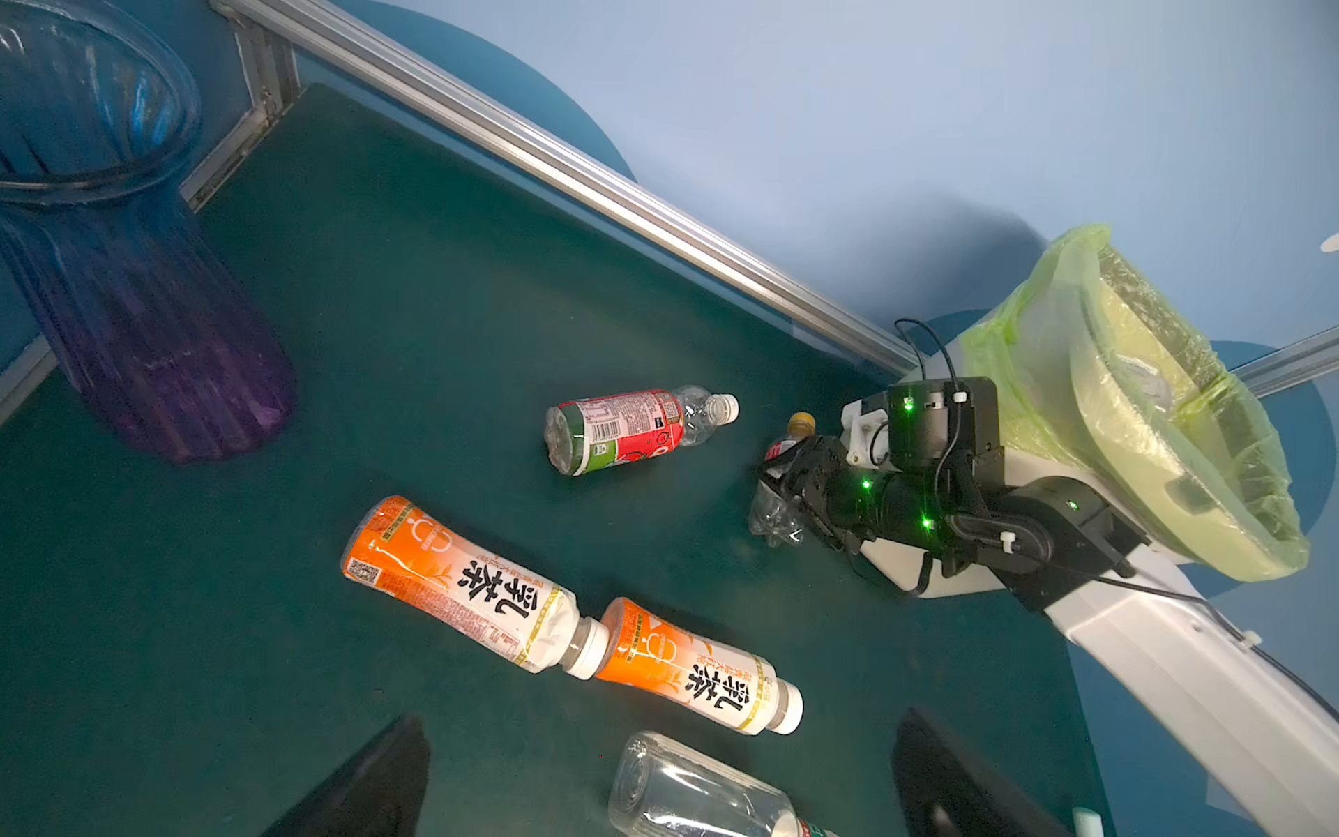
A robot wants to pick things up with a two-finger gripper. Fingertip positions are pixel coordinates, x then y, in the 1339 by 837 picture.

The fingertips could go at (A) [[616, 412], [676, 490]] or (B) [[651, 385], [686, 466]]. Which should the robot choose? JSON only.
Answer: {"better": "B", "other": "finger_hits_object"}

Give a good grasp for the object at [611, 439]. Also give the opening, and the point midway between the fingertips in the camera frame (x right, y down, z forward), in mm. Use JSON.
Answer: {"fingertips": [[643, 385], [667, 474]], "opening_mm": 90, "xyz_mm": [-7, -23, 458]}

